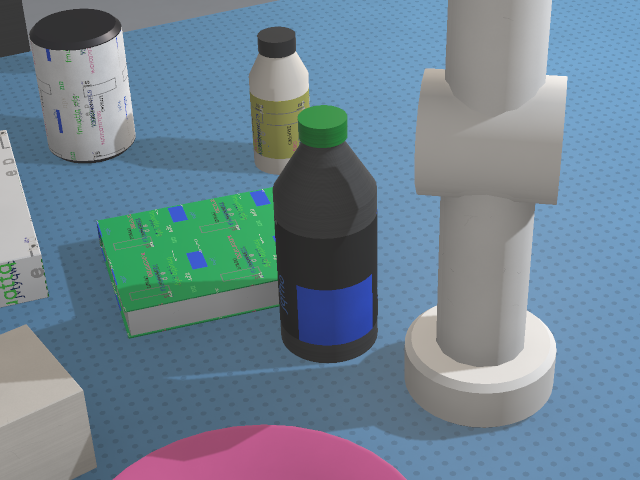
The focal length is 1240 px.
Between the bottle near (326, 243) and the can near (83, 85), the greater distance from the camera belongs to the can.
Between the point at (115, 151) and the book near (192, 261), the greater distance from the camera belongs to the point at (115, 151).
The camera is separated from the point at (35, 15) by 287.8 centimeters.
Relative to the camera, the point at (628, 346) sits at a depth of 81.8 centimeters.
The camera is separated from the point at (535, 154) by 65.6 centimeters.
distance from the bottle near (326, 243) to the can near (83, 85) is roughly 32.8 centimeters
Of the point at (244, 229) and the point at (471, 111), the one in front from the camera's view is the point at (471, 111).
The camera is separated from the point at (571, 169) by 100.7 centimeters.
